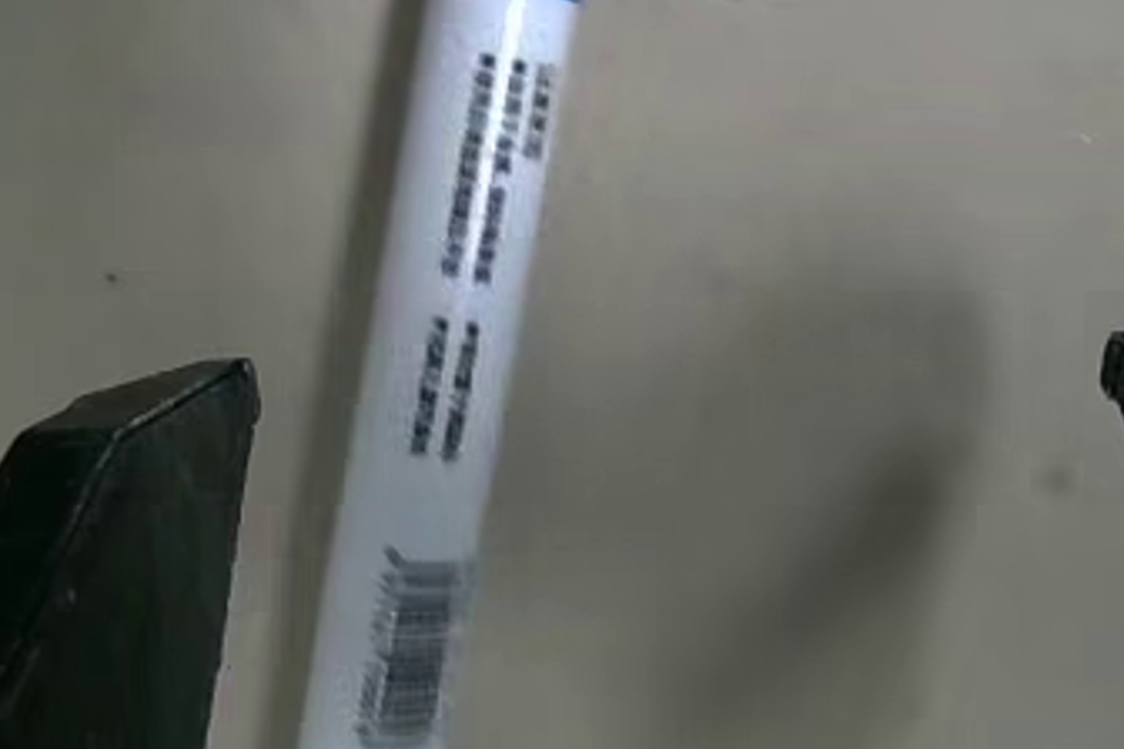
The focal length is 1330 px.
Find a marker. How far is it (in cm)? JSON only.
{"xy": [500, 21], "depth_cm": 11.4}
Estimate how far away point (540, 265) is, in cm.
12.7
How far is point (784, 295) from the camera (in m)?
0.124
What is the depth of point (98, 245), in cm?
13.2
